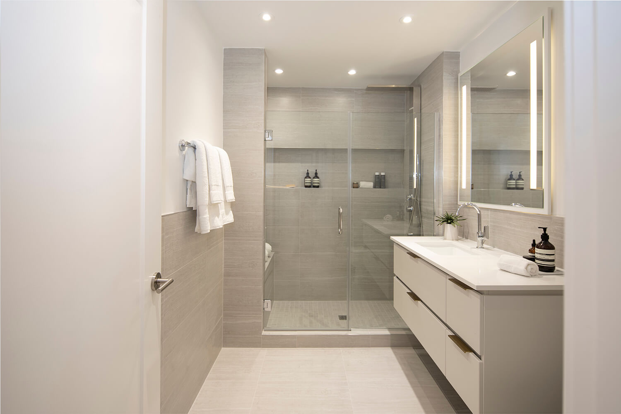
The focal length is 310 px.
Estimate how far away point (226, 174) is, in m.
1.977
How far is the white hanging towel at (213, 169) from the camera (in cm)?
176.5
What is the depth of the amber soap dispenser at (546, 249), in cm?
150.6
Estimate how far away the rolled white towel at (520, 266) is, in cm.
145.3
